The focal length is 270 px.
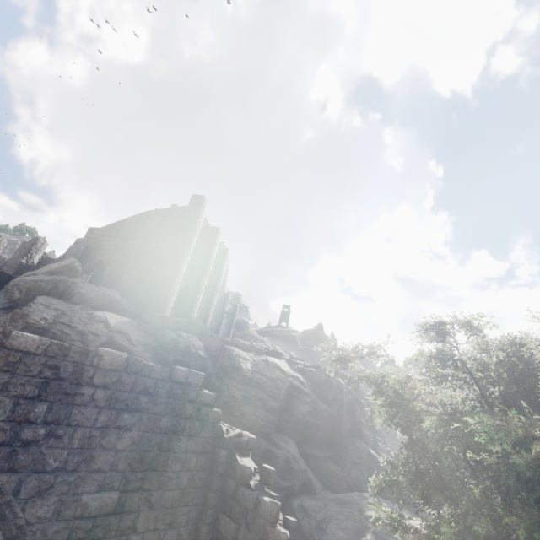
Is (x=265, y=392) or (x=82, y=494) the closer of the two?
(x=82, y=494)

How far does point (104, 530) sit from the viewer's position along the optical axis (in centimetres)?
603

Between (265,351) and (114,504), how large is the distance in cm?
1509

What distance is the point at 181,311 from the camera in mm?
25062

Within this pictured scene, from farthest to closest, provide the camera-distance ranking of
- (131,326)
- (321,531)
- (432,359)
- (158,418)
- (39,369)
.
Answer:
(131,326) > (321,531) > (432,359) > (158,418) > (39,369)

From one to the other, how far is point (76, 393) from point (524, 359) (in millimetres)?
11409

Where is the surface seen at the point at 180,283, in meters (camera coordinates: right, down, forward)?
(-7.96, 1.25, 24.16)

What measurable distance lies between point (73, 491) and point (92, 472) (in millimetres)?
398

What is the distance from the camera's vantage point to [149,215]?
25.8 metres

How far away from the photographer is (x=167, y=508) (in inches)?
279

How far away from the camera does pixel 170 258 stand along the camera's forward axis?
23.0 meters

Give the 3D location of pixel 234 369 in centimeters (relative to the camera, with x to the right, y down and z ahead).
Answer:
(-208, 594, 1603)

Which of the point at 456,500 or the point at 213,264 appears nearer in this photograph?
the point at 456,500

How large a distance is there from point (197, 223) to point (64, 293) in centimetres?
1184

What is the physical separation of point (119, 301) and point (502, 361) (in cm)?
1999

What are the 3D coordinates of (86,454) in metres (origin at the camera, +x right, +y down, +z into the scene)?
(-4.10, 4.12, 6.03)

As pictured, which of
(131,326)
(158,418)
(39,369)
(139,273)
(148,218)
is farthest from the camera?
(148,218)

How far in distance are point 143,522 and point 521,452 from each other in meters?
8.16

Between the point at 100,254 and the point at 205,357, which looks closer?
the point at 205,357

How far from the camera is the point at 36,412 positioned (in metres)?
5.57

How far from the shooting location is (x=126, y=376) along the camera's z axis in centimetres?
687

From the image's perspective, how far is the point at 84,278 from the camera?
58.4 ft

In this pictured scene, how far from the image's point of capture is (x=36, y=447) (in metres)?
5.48
